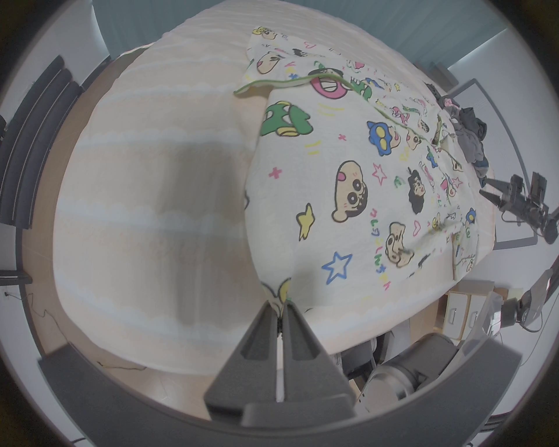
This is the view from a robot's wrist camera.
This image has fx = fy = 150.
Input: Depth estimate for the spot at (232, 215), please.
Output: Close to 106 mm.
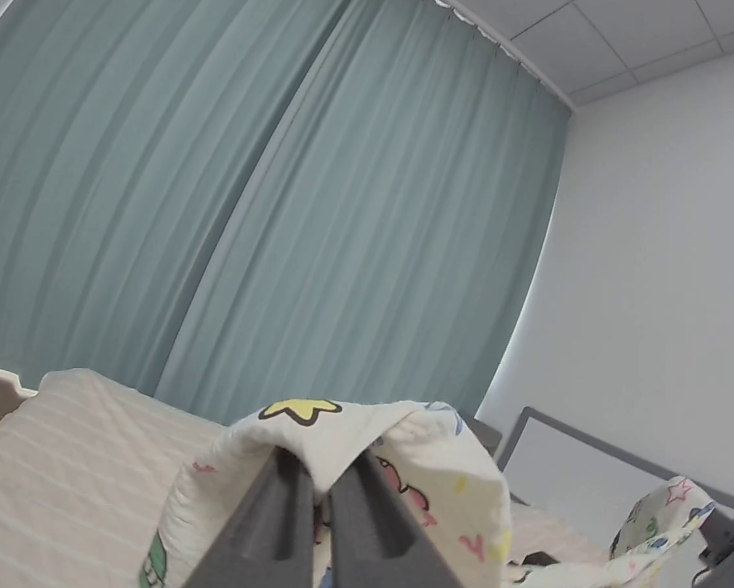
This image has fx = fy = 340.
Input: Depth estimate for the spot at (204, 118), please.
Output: Close to 1209 mm.
